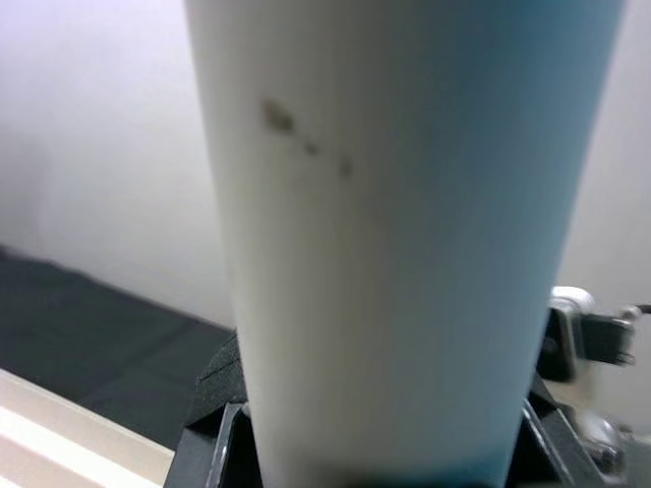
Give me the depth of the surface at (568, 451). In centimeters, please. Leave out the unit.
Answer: 6.1
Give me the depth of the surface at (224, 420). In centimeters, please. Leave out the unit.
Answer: 6.2
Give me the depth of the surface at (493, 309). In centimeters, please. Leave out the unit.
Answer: 4.6
